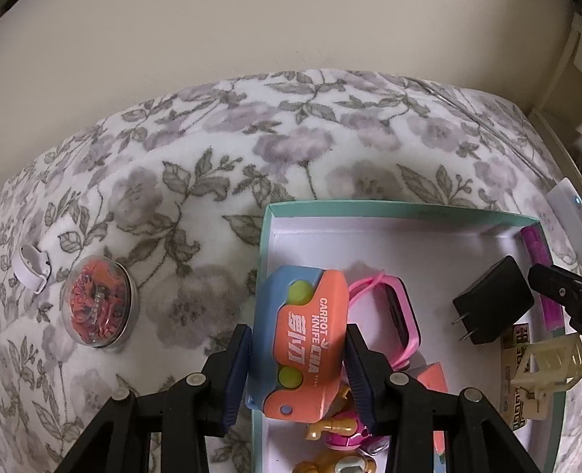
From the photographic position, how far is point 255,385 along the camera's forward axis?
0.307ft

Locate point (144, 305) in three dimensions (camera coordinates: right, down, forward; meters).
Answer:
(-0.109, 0.048, 0.164)

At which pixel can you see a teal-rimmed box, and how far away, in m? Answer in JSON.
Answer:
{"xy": [400, 207], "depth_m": 0.157}

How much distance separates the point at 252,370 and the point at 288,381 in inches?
0.64

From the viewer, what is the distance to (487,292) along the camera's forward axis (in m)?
0.124

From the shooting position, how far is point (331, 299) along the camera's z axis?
0.339 ft

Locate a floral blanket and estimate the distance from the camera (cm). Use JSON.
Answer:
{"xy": [210, 165], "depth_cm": 21.6}

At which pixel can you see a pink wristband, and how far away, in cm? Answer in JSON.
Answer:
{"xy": [396, 315], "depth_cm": 13.6}

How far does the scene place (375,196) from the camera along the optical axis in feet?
0.630

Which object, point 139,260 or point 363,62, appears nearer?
point 139,260

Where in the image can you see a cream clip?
[546, 367]

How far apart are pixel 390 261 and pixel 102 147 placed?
0.360 metres

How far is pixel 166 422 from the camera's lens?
49mm

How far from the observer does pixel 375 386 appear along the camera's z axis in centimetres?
6.8

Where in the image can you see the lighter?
(536,247)

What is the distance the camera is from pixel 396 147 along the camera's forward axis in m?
0.216

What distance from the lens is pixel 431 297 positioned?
15.1 cm

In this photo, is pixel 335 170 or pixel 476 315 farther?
pixel 335 170

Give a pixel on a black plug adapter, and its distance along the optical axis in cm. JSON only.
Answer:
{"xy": [491, 300], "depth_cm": 12.1}

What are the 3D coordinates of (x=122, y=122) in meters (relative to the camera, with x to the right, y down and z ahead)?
(-0.234, -0.168, 0.280)

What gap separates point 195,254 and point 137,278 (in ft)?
0.177

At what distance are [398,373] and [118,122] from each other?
41.2 centimetres
